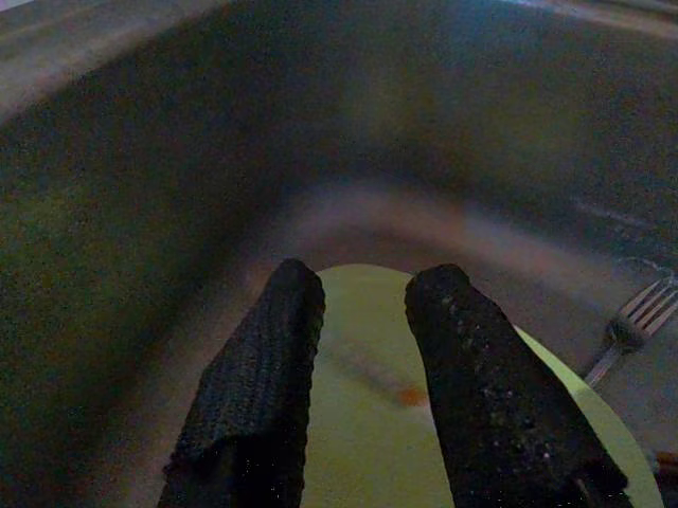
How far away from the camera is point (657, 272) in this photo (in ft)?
1.037

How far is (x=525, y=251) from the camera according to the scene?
0.336 metres

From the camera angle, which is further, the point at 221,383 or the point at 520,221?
the point at 520,221

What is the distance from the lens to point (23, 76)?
0.130 metres

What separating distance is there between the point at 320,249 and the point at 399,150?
0.309 ft

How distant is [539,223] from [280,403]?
32.2 cm

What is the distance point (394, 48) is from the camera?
0.266m

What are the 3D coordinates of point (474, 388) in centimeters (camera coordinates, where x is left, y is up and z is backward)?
(-2.1, -2.1, -6.5)

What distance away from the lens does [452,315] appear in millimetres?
77

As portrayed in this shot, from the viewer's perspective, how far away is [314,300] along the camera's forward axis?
8.8 cm

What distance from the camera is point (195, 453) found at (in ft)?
0.186

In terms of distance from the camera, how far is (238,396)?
6.1cm

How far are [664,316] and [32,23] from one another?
1.317 ft

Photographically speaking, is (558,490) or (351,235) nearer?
(558,490)

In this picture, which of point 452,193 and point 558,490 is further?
point 452,193

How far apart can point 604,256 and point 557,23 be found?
17.5cm

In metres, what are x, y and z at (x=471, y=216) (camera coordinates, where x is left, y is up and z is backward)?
(-0.108, 0.028, -0.340)
